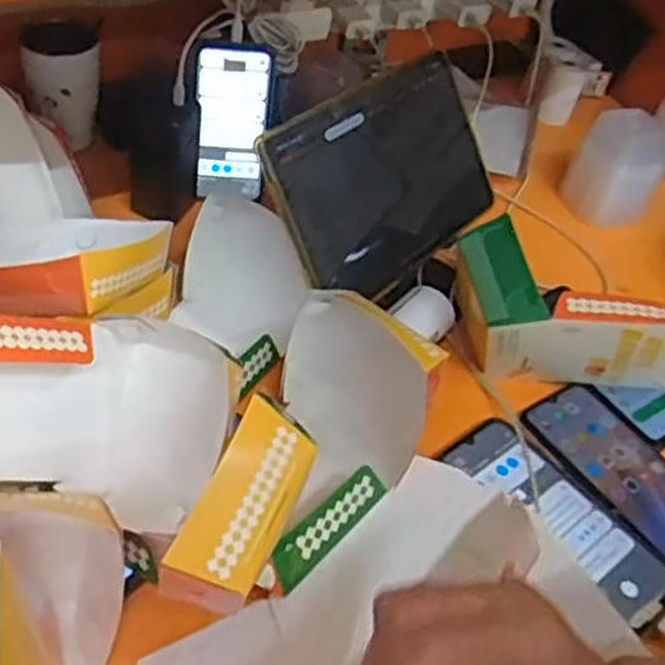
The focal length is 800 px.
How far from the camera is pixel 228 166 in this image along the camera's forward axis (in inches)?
32.11

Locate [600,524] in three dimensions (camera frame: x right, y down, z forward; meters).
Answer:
(0.190, 0.132, 0.630)

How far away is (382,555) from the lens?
59.8cm

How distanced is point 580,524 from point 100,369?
1.178ft

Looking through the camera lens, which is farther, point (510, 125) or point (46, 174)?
point (510, 125)

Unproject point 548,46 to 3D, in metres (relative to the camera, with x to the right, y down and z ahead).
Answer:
(0.281, -0.372, 1.021)

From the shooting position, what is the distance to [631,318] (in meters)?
0.630

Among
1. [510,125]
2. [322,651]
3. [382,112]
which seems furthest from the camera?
[510,125]

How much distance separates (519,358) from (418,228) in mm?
168

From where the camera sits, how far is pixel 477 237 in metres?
0.683

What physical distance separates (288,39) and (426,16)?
8.87 inches

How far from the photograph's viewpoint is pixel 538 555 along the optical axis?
23.37 inches

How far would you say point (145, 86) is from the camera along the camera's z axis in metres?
0.906

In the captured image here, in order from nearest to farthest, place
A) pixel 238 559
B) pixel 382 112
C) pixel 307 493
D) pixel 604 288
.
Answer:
pixel 238 559, pixel 307 493, pixel 382 112, pixel 604 288

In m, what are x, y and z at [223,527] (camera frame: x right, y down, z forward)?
(-0.060, 0.102, 0.454)

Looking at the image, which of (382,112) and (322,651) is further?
(382,112)

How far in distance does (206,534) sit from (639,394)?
422 millimetres

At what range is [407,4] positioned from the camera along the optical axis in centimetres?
95.5

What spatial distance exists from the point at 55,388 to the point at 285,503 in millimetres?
181

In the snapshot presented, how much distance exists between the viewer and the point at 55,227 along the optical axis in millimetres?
643

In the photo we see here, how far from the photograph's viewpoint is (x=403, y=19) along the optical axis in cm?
93.6

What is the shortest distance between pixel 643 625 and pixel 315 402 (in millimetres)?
262

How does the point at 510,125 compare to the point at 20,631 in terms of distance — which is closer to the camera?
the point at 20,631
